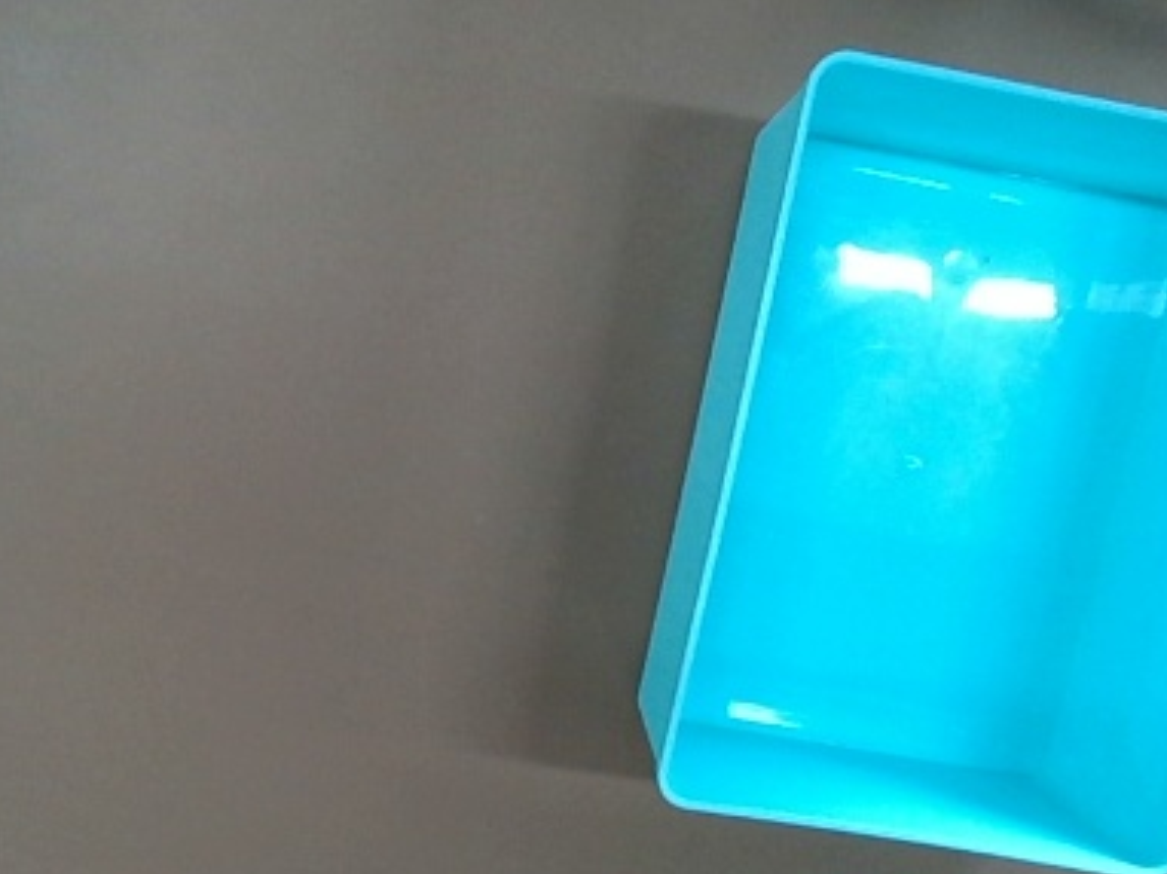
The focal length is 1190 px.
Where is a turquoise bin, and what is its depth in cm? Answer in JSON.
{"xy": [1027, 337], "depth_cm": 58.4}
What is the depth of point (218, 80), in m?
0.562
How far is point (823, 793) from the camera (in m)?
0.543
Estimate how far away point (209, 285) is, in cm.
57.8
